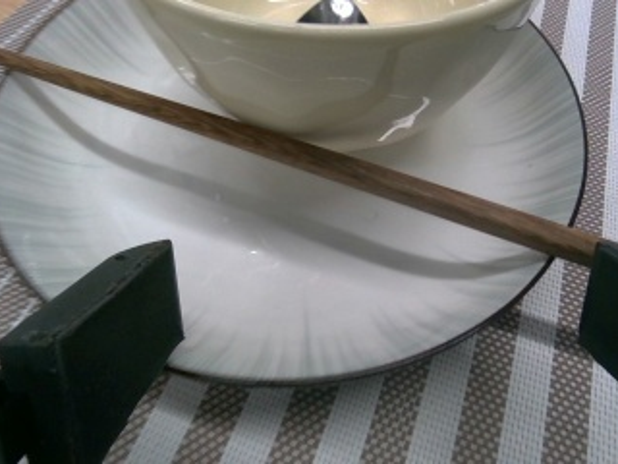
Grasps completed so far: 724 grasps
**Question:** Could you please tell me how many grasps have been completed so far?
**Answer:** 724 grasps

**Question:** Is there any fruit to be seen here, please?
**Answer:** No, there isn't any.

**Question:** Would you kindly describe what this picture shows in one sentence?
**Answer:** A cream bowl sits on a white plate with a dark rim, with a brown wooden stick lying across the plate and a striped mat underneath, while dark gripper fingers show at the edges.

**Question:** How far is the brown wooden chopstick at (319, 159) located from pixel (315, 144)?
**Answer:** I get 0.6 cm.

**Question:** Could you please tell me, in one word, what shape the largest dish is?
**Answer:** Round

